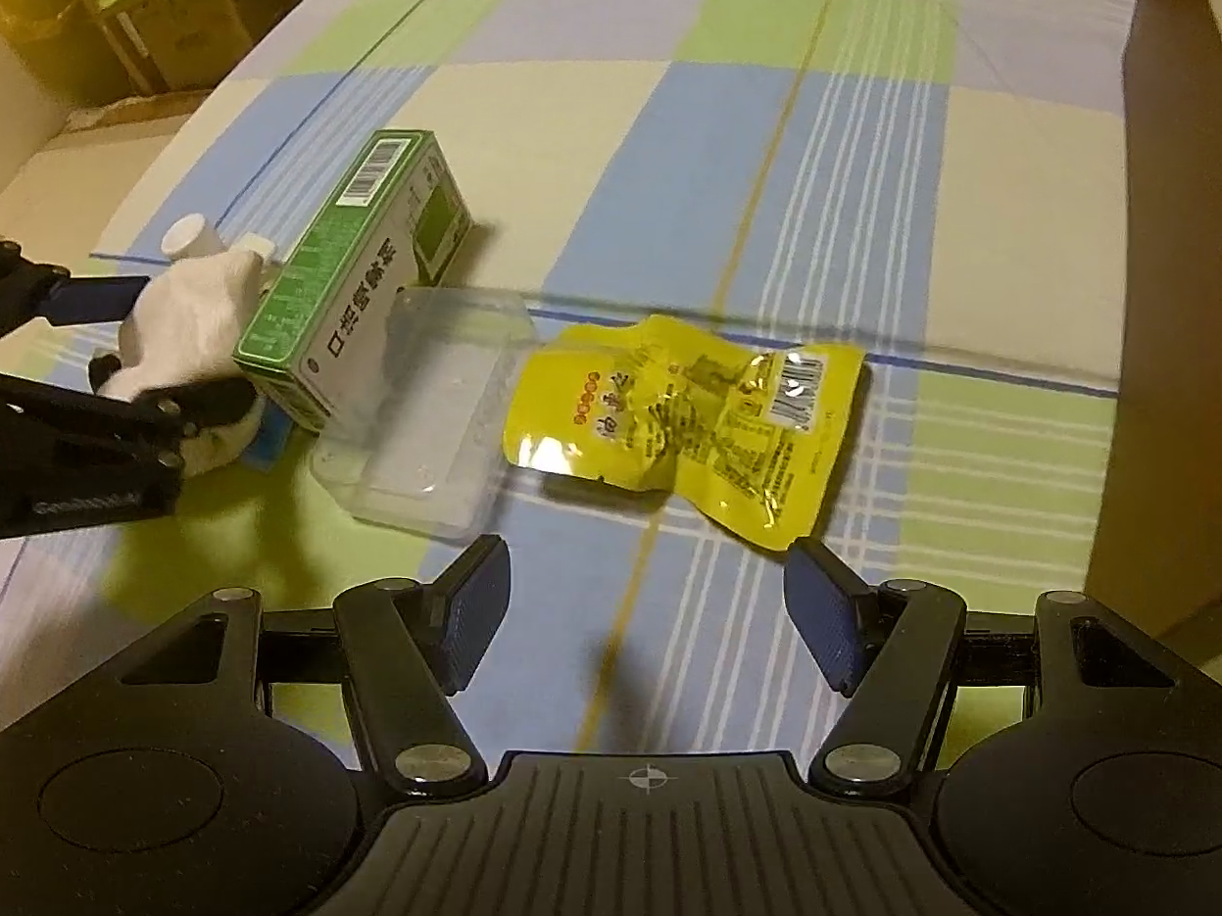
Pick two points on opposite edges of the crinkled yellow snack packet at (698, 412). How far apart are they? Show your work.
Real size ≈ 10.3 cm
Opposite edges: (529, 359), (837, 456)
Size in pixels = √((837 - 529)² + (456 - 359)²) = 323 px
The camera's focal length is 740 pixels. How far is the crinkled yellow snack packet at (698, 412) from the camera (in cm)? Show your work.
Depth = focal length · real size / size in pixels = 740 · 10.3 / 323 = 23.6 cm
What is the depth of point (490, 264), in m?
0.302
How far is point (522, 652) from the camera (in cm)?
20.8
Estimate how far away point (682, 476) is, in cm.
22.9
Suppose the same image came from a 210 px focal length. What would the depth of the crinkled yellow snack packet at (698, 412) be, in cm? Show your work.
Depth = focal length · real size / size in pixels = 210 · 10.3 / 323 = 6.7 cm
